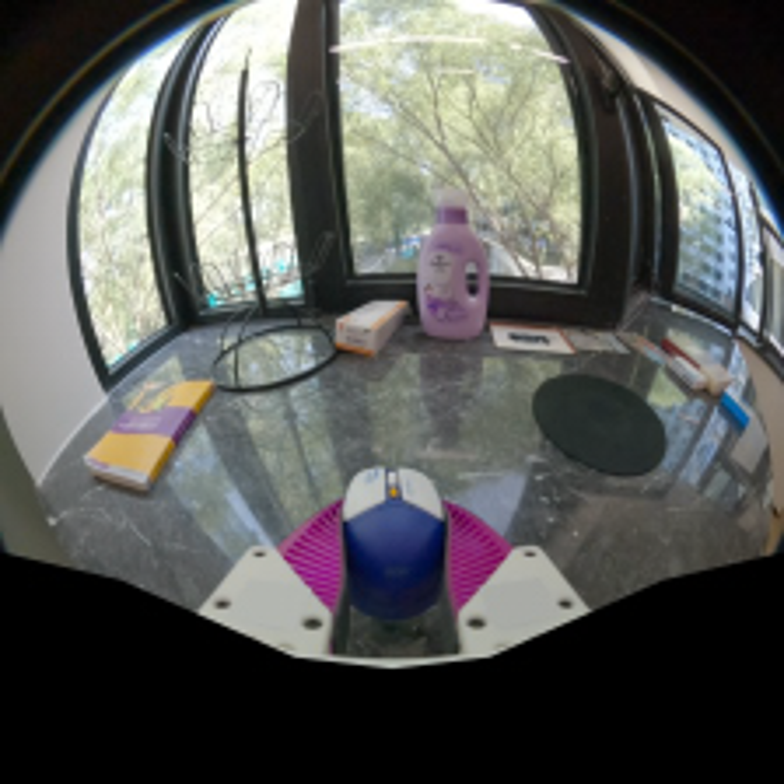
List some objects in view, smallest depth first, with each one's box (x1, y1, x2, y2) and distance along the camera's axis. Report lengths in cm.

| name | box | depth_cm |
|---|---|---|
| black round mat | [532, 374, 665, 476] | 32.8 |
| white orange box | [336, 301, 410, 357] | 49.1 |
| purple detergent bottle | [416, 189, 490, 340] | 52.4 |
| white card | [490, 322, 574, 354] | 55.0 |
| black wire rack | [175, 231, 336, 392] | 75.0 |

